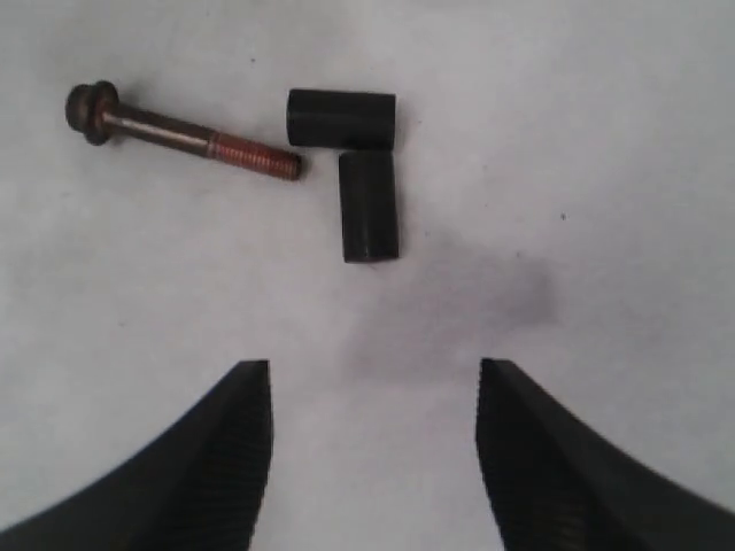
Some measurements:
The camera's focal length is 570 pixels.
The camera is separated from the white cloth at (597, 138) by 18.0 cm.
Looking through the camera, the loose bolt at (185, 131) is about 17.8 cm away.
Measured from the camera, pixel (57, 476) is 18.2 cm away.
Seen from the camera, of pixel (159, 507) and pixel (412, 30) the further one is pixel (412, 30).
From the lens, pixel (667, 285) is about 17.7 cm away.
From where the picture was taken, pixel (14, 296) is about 18.5 cm away.
The distance from the camera to pixel (52, 307) is 18.4 cm.
The actual distance between the white cloth at (597, 138) and the loose bolt at (185, 131) is close to 12.9 cm.
